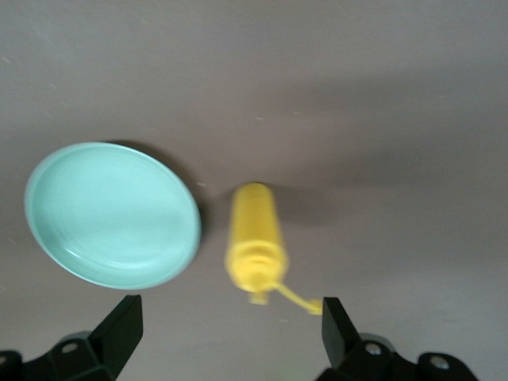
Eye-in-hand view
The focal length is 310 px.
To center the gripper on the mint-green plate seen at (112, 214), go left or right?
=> The mint-green plate seen at (112, 214)? left.
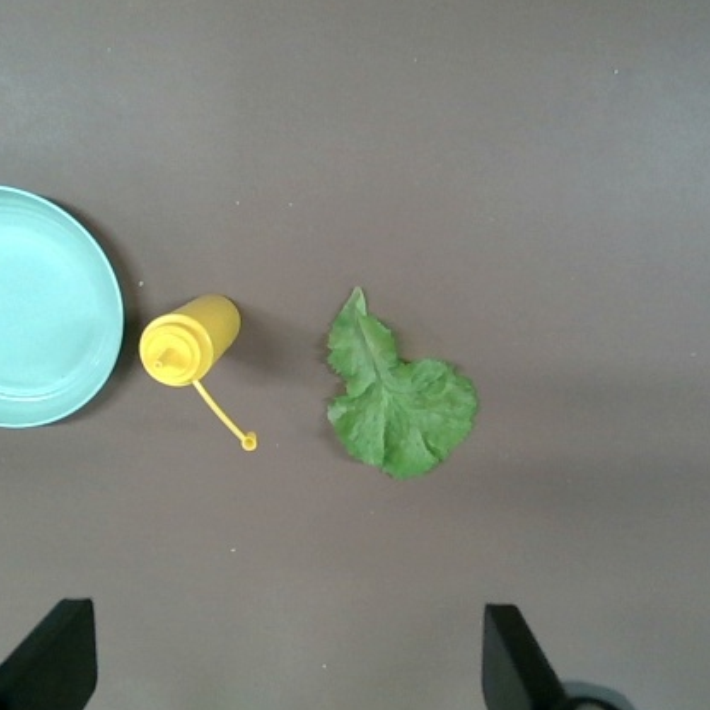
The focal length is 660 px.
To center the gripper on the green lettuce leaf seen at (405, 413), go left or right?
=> The green lettuce leaf seen at (405, 413)? right.
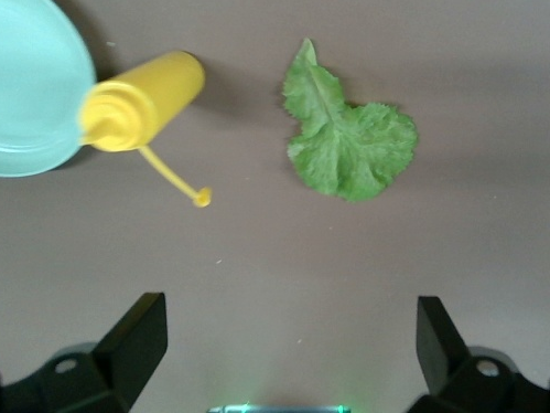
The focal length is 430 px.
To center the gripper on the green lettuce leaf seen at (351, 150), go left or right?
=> The green lettuce leaf seen at (351, 150)? right.
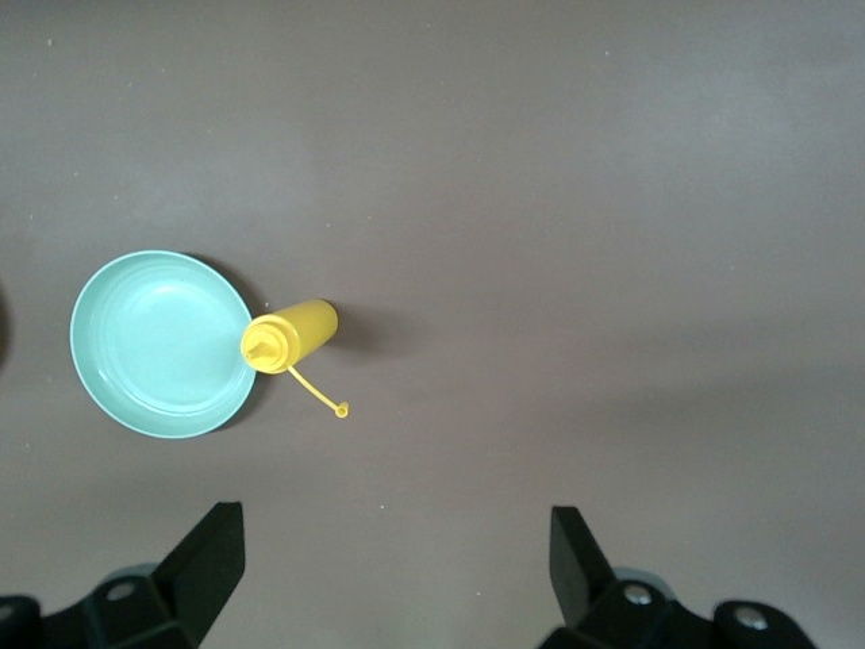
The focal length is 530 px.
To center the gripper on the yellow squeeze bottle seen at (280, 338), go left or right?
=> The yellow squeeze bottle seen at (280, 338)? left.
